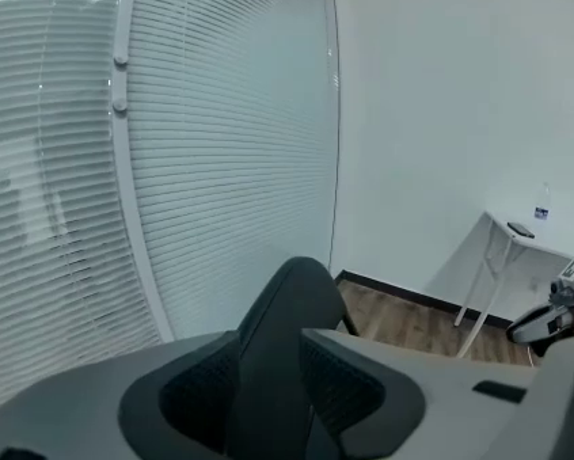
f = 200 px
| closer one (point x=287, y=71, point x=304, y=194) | point x=287, y=71 |
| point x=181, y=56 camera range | 40.4 centimetres |
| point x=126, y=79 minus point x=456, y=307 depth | -87.0 centimetres |
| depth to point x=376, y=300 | 144.4 centimetres |
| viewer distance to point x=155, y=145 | 42.1 centimetres |
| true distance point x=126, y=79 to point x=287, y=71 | 62.0 centimetres |
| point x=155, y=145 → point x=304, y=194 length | 70.3 centimetres |
